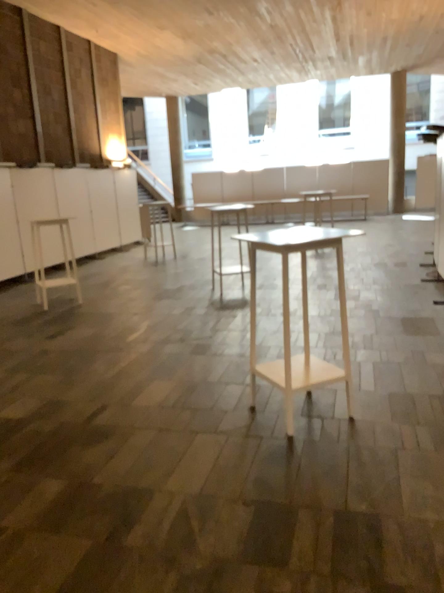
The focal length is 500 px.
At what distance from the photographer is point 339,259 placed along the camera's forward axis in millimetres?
2994

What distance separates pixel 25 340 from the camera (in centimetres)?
489

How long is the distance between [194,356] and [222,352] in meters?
0.25

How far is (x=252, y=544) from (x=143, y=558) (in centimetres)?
45

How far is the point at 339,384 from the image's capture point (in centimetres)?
320

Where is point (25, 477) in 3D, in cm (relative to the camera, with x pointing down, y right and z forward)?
(103, -107, 274)

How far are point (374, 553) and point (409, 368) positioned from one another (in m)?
2.24

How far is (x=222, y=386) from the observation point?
377cm

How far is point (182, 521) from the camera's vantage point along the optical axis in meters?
2.30

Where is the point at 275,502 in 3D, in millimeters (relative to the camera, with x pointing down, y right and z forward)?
(1015, 259, 2387)

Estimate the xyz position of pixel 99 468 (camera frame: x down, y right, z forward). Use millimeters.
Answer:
(988, -676, 2777)

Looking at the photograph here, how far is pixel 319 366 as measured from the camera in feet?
11.3

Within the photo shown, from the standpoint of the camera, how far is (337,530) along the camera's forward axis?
217 cm

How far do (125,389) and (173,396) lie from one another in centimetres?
44

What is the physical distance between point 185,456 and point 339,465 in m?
0.86

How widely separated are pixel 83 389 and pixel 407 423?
2384 mm

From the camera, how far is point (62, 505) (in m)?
2.48

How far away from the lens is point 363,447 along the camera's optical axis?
2.86m
